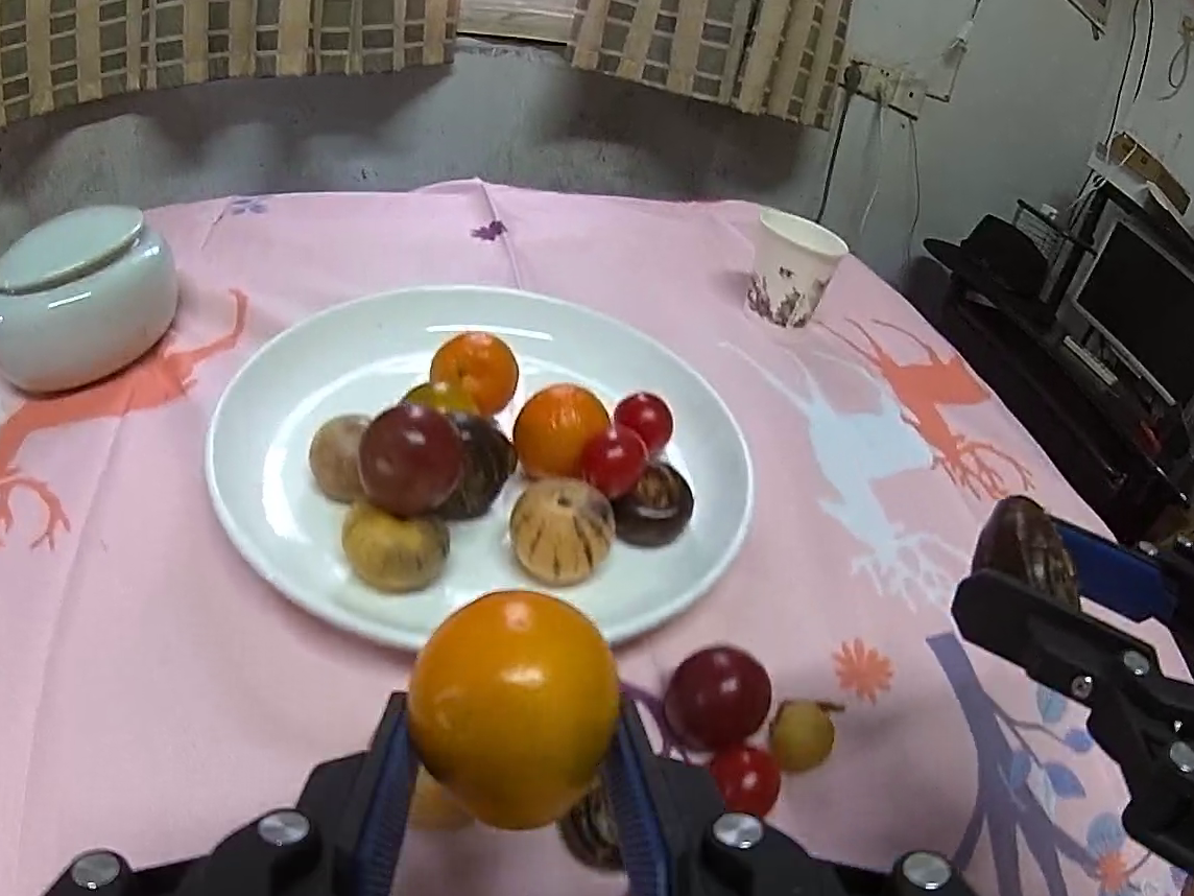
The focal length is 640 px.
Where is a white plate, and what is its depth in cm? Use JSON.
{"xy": [267, 465], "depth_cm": 28.7}
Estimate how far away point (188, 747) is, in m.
0.20
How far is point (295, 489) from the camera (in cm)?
28.4
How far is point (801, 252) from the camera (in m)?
0.39
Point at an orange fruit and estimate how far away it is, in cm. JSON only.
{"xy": [514, 705], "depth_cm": 9.6}
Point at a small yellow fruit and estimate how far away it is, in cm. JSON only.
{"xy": [802, 733], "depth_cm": 22.1}
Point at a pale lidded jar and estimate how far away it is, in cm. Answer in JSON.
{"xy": [81, 312], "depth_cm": 29.2}
